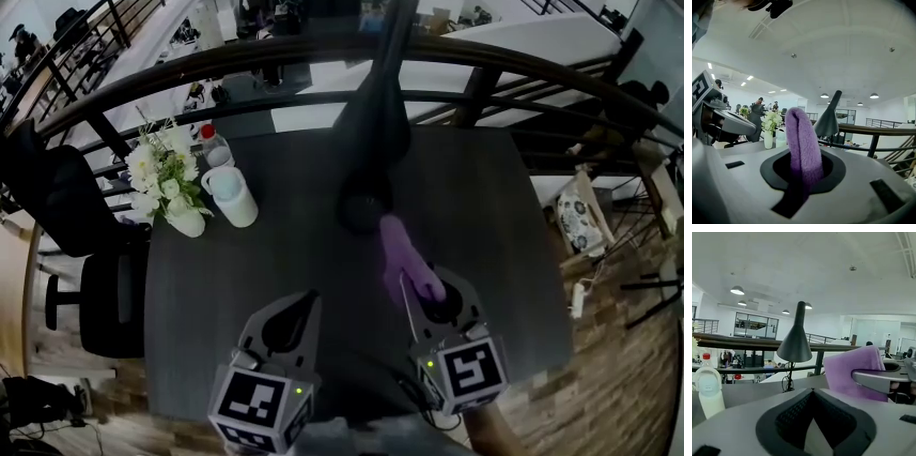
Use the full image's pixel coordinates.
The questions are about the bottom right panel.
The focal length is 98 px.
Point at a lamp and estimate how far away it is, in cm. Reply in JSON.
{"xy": [796, 341], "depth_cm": 37.9}
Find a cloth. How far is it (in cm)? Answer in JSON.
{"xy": [842, 366], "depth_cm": 20.5}
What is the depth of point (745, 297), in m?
5.255
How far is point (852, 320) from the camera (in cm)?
554.4
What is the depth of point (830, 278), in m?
3.801
